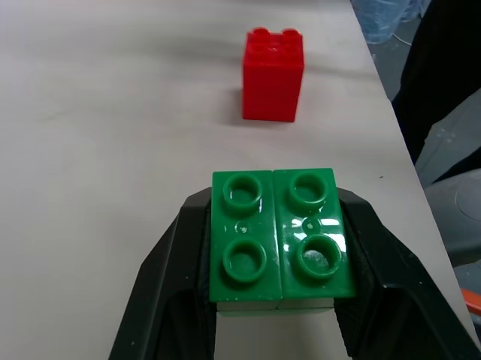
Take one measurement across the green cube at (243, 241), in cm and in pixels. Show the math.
Actual span ~ 1.5 cm
Opposite edges: (211, 242), (276, 240)
Span in the image = sqrt((276 - 211)**2 + (242 - 240)**2) = 65 px
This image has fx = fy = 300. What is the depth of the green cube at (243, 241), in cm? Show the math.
Depth = focal length * actual span / span in the image = 300 * 1.5 / 65 = 6.9 cm
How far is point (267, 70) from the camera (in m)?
0.151
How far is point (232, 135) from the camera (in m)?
0.168
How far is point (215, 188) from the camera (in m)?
0.078
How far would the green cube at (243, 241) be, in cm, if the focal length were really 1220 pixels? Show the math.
Depth = focal length * actual span / span in the image = 1220 * 1.5 / 65 = 28.2 cm
